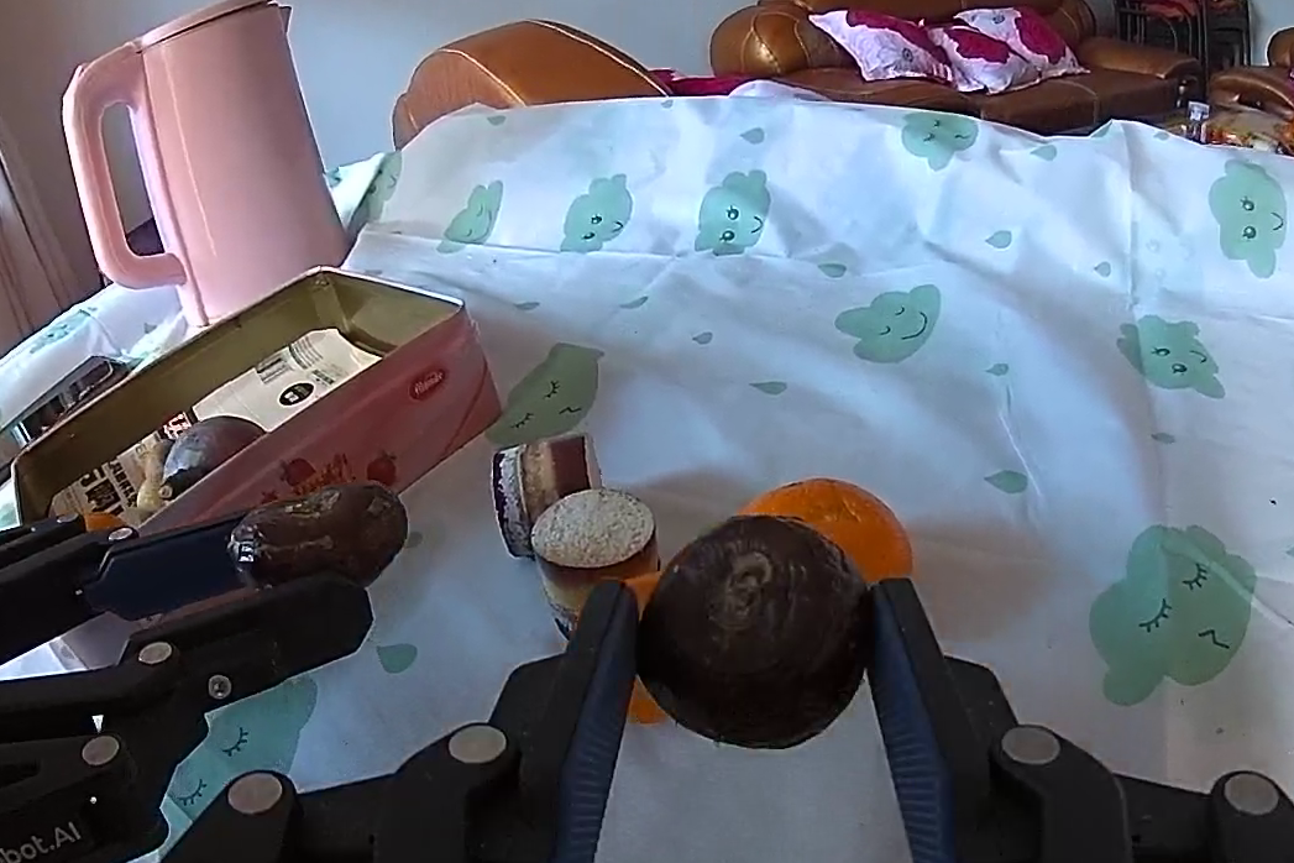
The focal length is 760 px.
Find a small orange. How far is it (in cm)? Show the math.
Position in the image: (849, 514)
Endpoints: (778, 487), (912, 560)
Apparent span = sqrt((912 - 778)**2 + (560 - 487)**2) = 153 px
Real span ~ 3.9 cm
Depth = focal length * real span / apparent span = 760 * 3.9 / 153 = 19.4 cm
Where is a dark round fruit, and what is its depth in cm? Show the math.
Position in the image: (753, 632)
Endpoints: (713, 739), (804, 525)
Apparent span = sqrt((804 - 713)**2 + (739 - 525)**2) = 233 px
Real span ~ 3.7 cm
Depth = focal length * real span / apparent span = 760 * 3.7 / 233 = 12.1 cm
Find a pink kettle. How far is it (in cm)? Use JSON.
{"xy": [245, 213], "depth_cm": 41.7}
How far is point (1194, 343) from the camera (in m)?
0.290
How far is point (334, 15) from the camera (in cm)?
189.9
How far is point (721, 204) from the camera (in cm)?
42.6
